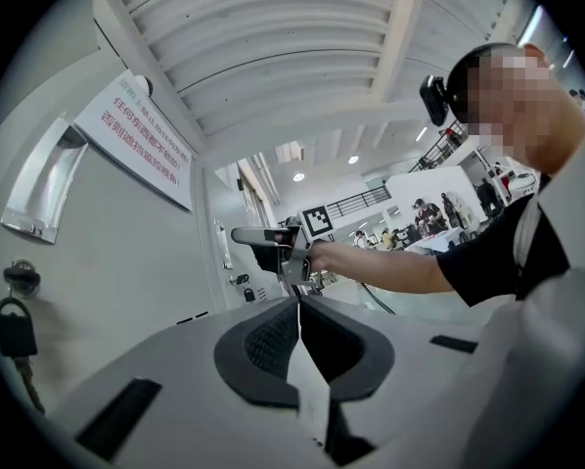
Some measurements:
**Is the point at [173, 228] farther from the camera than the point at [434, 179]? Answer yes or no.**
no

**Is the point at [277, 120] out past 0.4 meters from the camera? Answer yes or no.**
yes

**the camera and the point at [303, 166] more than 2 meters apart? Answer yes or no.**
yes

**Depth reading at the point at [258, 241] (m)? Round it. Just the number.**
0.26

**How far from the camera would you say the point at [220, 215] is (m)? Round it. Just the number.**
0.35

**depth of the point at [215, 317]
Use m. Round it. Just the number.**
0.08

